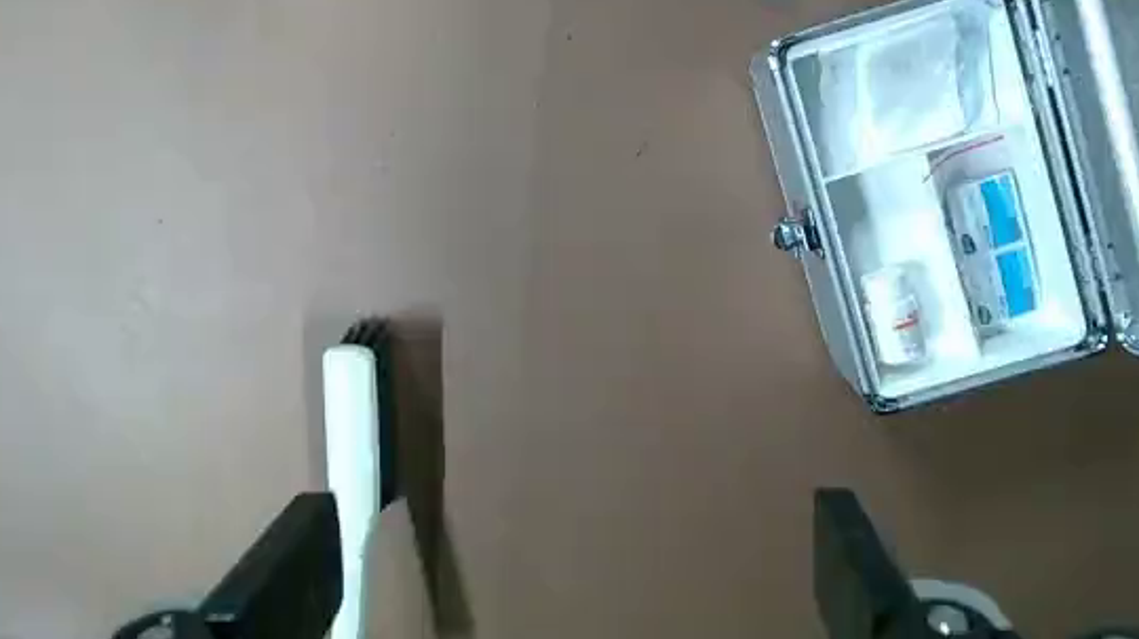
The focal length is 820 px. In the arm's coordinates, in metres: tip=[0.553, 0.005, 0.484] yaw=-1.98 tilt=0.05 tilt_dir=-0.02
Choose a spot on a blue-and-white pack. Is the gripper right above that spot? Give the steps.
Blue-and-white pack: at (996, 252)
Spot straight below the gripper: (633, 242)
Error right in the image ≈ 0.238 m
Error up in the image ≈ 0.003 m
Image right, in the arm's axes = (cos(yaw), sin(yaw)) = (cos(-1.98), sin(-1.98)) = (-0.398, -0.917)
Image up, in the arm's axes = (-sin(yaw), cos(yaw)) = (0.917, -0.398)
Move = error right × image right + error up × image up = 0.238 × (-0.398, -0.917) + 0.003 × (0.917, -0.398) = (-0.092, -0.219) m
New position = tip + move = (0.553, 0.005) + (-0.092, -0.219) = (0.461, -0.214) m
Distance to move = √((-0.092)² + (-0.219)²) = 0.238 m
Lined up (within 0.02 m)? 0.238 ≥ 0.02, so no
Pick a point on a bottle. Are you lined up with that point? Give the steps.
Bottle: at (895, 315)
Spot straight below the gripper: (633, 242)
Error right in the image ≈ 0.169 m
Error up in the image ≈ -0.036 m
Image right, in the arm's axes = (cos(yaw), sin(yaw)) = (cos(-1.98), sin(-1.98)) = (-0.398, -0.917)
Image up, in the arm's axes = (-sin(yaw), cos(yaw)) = (0.917, -0.398)
Move = error right × image right + error up × image up = 0.169 × (-0.398, -0.917) + (-0.036) × (0.917, -0.398) = (-0.100, -0.141) m
New position = tip + move = (0.553, 0.005) + (-0.100, -0.141) = (0.453, -0.136) m
Distance to move = √((-0.100)² + (-0.141)²) = 0.173 m
Lined up (within 0.02 m)? 0.173 ≥ 0.02, so no
